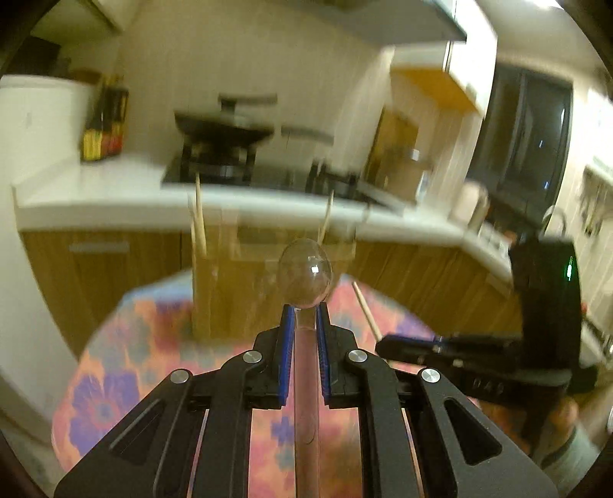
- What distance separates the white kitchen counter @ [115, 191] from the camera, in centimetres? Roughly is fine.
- ~32 cm
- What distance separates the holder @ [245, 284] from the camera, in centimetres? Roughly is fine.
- ~23 cm
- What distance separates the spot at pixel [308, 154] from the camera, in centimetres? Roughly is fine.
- ~103 cm
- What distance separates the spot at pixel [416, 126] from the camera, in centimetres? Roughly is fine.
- ~117 cm
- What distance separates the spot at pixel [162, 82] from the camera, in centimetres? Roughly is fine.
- ~58 cm
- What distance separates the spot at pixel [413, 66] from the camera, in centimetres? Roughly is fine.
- ~79 cm
